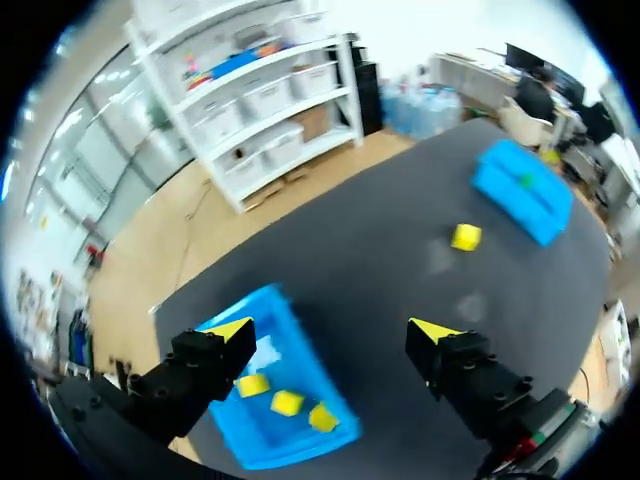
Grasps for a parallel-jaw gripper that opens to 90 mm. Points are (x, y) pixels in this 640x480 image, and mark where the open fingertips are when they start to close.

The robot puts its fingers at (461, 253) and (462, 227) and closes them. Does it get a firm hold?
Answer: Yes

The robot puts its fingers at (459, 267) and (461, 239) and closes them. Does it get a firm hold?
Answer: No

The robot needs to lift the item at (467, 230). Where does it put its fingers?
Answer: [[450, 235], [478, 245]]

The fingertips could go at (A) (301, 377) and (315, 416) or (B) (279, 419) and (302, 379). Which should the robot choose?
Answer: B

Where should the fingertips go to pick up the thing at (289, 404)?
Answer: [[275, 392], [308, 409]]

